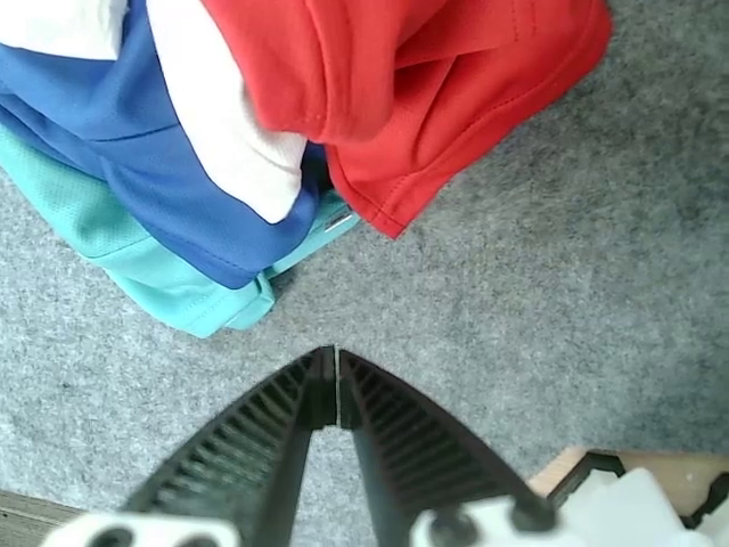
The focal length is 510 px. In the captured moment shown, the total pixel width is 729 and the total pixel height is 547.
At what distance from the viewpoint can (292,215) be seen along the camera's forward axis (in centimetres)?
19.3

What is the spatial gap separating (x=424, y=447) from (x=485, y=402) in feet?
0.51

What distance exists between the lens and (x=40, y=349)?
297 mm

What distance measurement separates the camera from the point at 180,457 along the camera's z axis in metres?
0.09

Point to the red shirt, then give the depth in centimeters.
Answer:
(433, 92), 18.0 centimeters

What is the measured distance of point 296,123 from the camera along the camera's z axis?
0.361 feet

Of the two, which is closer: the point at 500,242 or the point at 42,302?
the point at 500,242

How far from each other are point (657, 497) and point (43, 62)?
256 millimetres

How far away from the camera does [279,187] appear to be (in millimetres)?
168

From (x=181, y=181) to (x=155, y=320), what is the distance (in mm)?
112

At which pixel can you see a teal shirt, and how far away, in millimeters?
(149, 262), 222 millimeters

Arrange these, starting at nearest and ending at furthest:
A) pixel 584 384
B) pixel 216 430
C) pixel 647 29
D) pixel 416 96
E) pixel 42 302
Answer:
pixel 216 430, pixel 416 96, pixel 647 29, pixel 584 384, pixel 42 302

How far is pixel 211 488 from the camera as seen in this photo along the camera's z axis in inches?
3.31

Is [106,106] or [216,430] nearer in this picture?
[216,430]

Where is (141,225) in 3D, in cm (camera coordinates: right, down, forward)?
(-8.6, -1.9, 20.1)

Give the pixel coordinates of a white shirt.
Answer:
(218, 114)

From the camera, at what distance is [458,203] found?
0.748 ft

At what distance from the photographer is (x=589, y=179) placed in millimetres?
214

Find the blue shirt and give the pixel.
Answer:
(115, 137)

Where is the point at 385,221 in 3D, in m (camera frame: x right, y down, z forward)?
(0.010, -0.023, 0.224)

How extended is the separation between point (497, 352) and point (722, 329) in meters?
0.09
